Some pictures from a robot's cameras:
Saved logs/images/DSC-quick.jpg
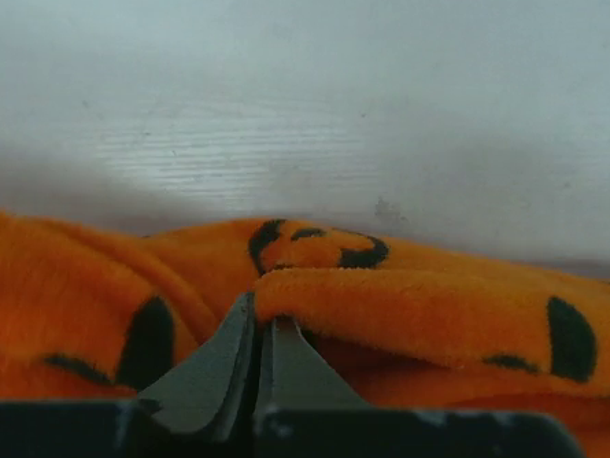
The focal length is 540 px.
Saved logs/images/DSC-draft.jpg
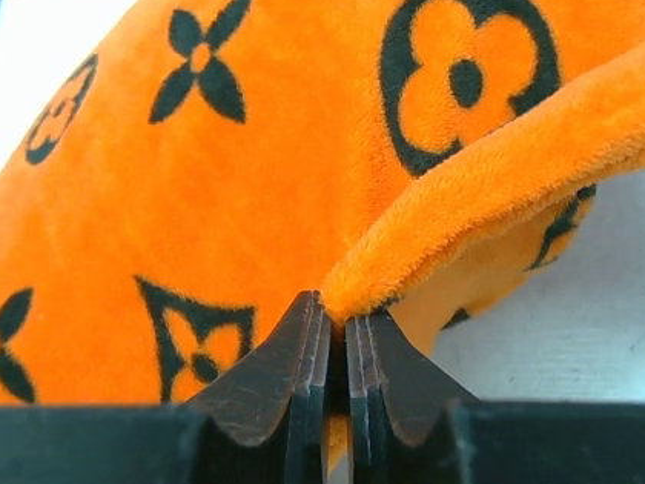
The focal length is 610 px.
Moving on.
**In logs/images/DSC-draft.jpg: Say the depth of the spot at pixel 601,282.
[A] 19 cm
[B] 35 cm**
[B]

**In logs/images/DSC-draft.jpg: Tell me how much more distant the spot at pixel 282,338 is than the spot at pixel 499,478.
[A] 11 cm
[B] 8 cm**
[B]

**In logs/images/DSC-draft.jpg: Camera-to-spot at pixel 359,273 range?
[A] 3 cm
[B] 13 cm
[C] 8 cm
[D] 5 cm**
[B]

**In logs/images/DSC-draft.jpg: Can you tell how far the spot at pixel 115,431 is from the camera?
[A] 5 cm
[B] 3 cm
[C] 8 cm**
[B]

